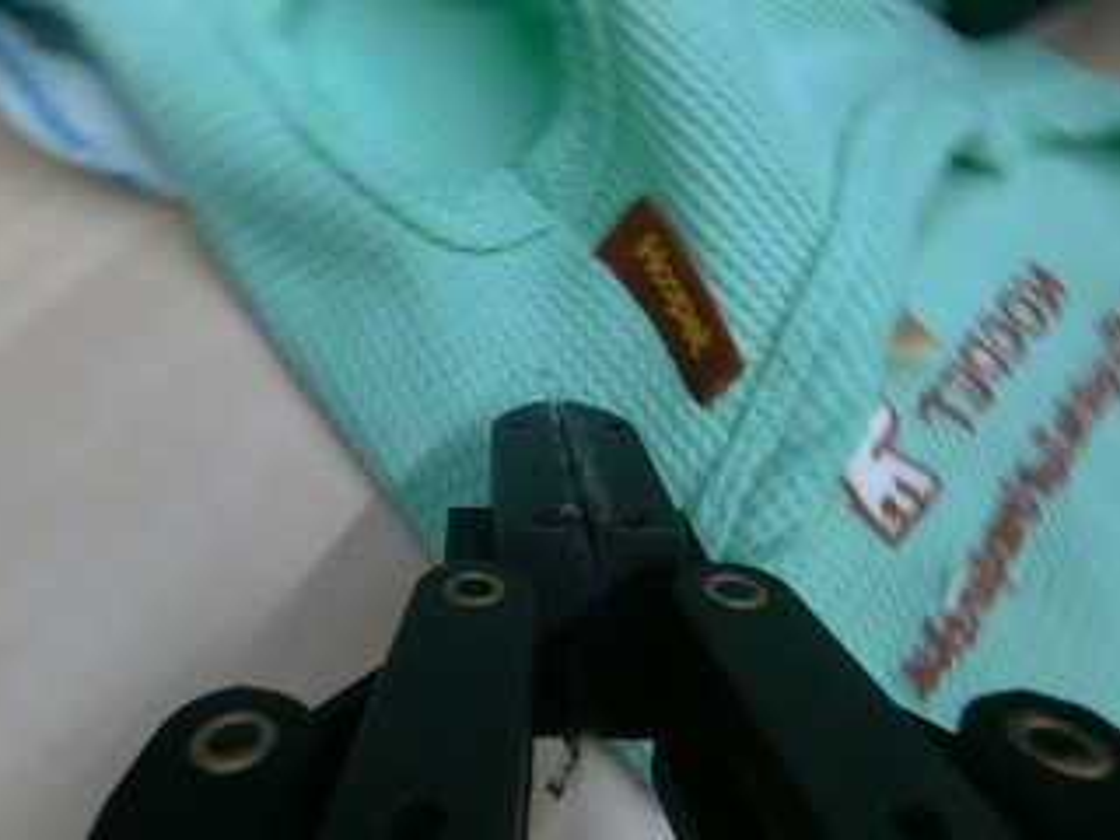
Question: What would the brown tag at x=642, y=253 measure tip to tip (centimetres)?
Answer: 2.8 cm

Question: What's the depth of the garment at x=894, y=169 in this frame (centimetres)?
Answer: 13.0 cm

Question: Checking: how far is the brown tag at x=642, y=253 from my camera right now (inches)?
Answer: 4.2 in

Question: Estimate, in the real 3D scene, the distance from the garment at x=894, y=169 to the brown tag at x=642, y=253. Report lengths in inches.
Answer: 2.3 in

